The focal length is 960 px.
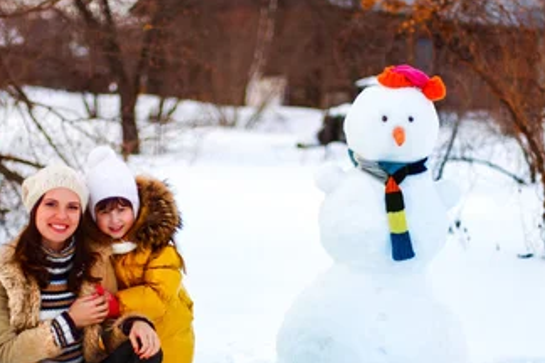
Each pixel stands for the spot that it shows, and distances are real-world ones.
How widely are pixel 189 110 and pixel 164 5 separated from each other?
10.7m

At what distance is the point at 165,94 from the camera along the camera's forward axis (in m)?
13.2

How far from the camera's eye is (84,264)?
9.62 ft

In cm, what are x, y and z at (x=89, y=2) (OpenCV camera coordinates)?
(-144, -141, 759)

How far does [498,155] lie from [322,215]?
26.6ft

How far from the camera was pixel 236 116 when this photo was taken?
62.6ft

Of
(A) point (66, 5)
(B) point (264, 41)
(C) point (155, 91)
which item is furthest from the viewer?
(B) point (264, 41)

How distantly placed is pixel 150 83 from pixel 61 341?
1200cm

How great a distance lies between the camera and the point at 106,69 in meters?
10.2

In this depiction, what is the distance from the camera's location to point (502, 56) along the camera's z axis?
652 cm

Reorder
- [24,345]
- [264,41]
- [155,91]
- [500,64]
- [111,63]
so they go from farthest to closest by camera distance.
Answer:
1. [264,41]
2. [155,91]
3. [111,63]
4. [500,64]
5. [24,345]

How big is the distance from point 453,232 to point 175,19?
3877 millimetres

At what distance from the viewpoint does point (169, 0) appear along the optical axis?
1009 cm

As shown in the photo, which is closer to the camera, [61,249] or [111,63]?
[61,249]

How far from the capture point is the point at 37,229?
113 inches

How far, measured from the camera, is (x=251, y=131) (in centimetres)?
1860

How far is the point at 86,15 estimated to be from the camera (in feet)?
24.9

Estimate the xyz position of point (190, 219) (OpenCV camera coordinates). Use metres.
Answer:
(-0.70, 0.32, 8.25)

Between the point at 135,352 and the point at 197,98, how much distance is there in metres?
10.3

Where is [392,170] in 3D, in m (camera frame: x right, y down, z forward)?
(0.42, -0.04, 3.45)

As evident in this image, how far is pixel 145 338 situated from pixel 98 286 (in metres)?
0.23

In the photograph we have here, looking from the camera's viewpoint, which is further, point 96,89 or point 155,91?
point 155,91

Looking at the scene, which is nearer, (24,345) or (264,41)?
(24,345)
